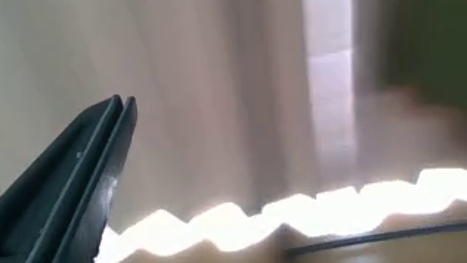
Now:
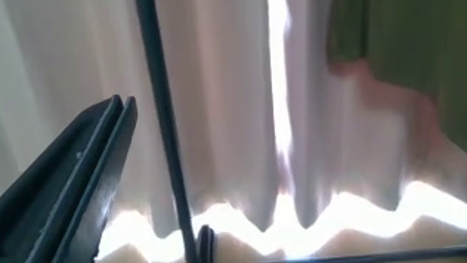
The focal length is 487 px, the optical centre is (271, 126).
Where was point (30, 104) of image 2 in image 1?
[150, 135]
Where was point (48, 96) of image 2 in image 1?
[163, 129]
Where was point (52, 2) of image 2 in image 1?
[168, 61]
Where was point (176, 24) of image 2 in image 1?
[259, 66]
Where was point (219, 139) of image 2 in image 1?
[290, 146]
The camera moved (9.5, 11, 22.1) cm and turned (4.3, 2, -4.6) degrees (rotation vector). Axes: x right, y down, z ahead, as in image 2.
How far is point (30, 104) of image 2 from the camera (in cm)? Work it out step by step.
Same point in image 1: (150, 135)
Lens distortion: small
Corrected for the turn = (150, 135) rotated by (-4.3, -2, 4.6) degrees = (130, 161)
Disparity in x = 130 − 30 = 100 px
Pixels from centre = 130 − 271 = -141 px
Depth = (focal length × move right − pixels from centre × move ahead) ÷ disparity = (487 × 9.5 − (-141) × 22.1) ÷ 100 = (4626.5 − (-3116.1)) ÷ 100 = 7742.6 ÷ 100 = 77.4 cm
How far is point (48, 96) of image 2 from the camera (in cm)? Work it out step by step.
Same point in image 1: (163, 129)
Lens distortion: small
Corrected for the turn = (163, 129) rotated by (-4.3, -2, 4.6) degrees = (143, 156)
Disparity in x = 143 − 48 = 95 px
Pixels from centre = 143 − 271 = -128 px
Depth = (focal length × move right − pixels from centre × move ahead) ÷ disparity = (487 × 9.5 − (-128) × 22.1) ÷ 95 = (4626.5 − (-2828.8)) ÷ 95 = 7455.3 ÷ 95 = 78.5 cm
